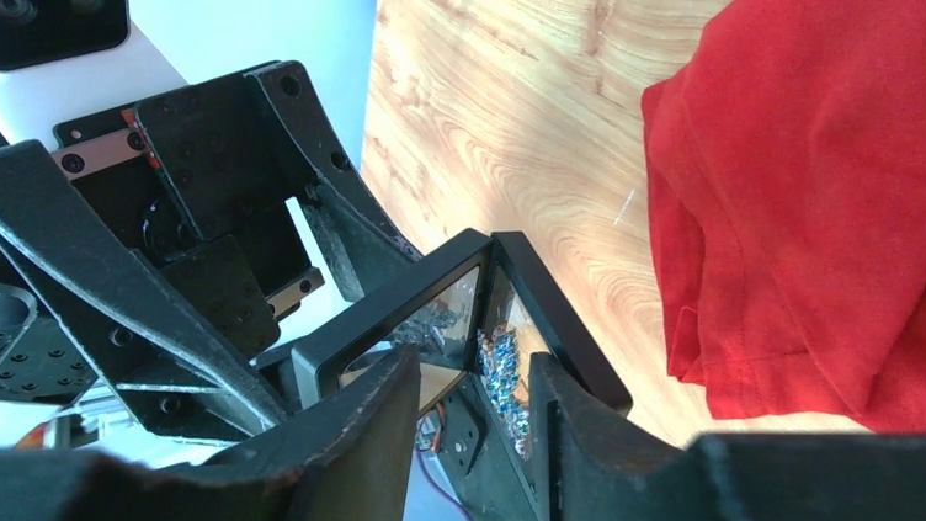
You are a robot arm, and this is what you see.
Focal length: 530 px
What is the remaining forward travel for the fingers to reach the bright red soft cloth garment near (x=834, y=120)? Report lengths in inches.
2.1 inches
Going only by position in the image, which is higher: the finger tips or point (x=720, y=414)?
the finger tips
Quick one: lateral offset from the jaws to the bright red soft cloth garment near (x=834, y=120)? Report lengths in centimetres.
right 10.4 centimetres
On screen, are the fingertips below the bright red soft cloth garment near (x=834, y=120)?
yes
